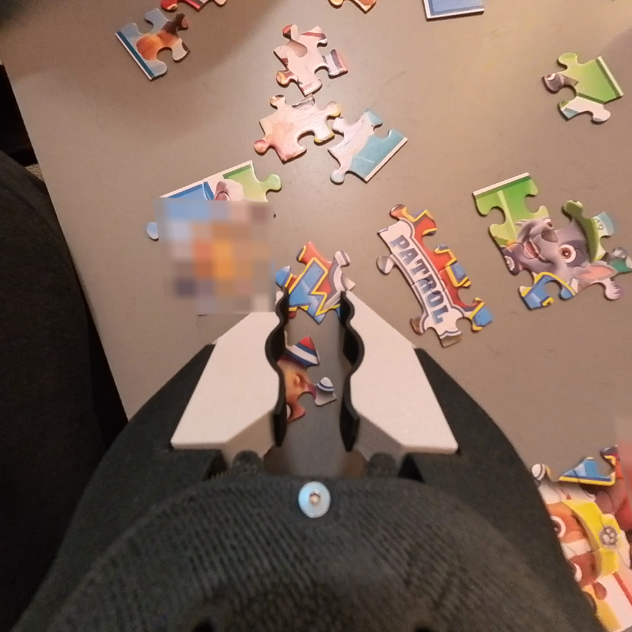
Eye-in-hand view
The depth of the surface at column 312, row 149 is 16.7 cm.
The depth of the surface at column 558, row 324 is 15.3 cm.
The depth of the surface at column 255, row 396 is 7.5 cm.
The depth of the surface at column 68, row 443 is 13.2 cm.
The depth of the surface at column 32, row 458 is 11.8 cm.
